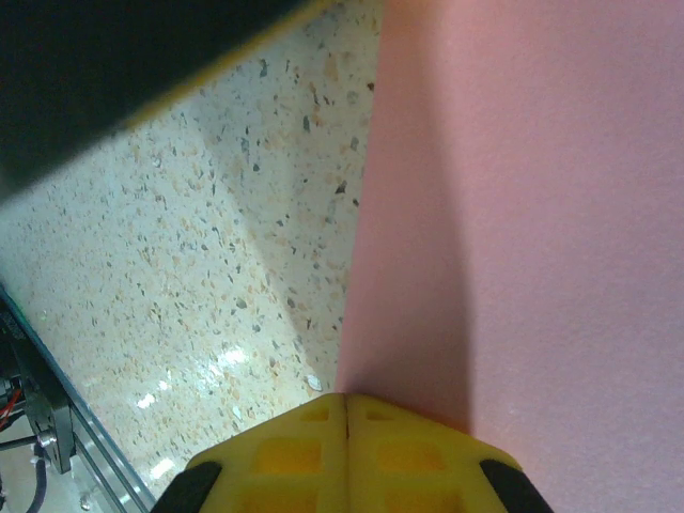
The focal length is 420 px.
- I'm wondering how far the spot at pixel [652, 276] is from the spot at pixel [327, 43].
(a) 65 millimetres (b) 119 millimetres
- (a) 65 millimetres
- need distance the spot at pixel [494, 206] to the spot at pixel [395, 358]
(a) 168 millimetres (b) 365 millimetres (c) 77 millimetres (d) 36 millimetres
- (d) 36 millimetres
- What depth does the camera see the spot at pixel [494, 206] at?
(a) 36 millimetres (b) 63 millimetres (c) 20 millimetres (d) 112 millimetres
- (b) 63 millimetres
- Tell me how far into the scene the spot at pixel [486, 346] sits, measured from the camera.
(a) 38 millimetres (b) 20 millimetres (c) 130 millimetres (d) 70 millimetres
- (d) 70 millimetres
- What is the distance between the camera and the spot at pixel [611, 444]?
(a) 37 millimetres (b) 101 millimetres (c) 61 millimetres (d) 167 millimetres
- (c) 61 millimetres
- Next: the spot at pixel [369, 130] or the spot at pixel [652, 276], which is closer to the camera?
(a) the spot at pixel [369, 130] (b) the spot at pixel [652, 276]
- (b) the spot at pixel [652, 276]
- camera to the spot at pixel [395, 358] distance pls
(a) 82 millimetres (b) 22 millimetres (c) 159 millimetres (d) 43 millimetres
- (a) 82 millimetres
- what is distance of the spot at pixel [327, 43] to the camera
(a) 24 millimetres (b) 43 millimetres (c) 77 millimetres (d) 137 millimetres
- (c) 77 millimetres
